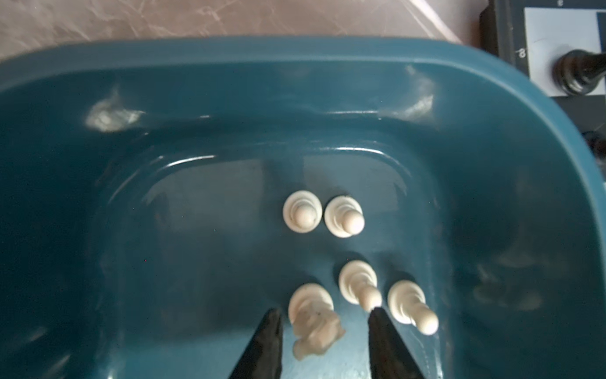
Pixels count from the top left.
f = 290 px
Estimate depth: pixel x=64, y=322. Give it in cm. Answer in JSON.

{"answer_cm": 11}

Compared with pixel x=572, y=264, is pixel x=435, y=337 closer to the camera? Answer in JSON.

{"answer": false}

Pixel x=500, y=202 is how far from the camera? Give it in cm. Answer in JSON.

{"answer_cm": 9}

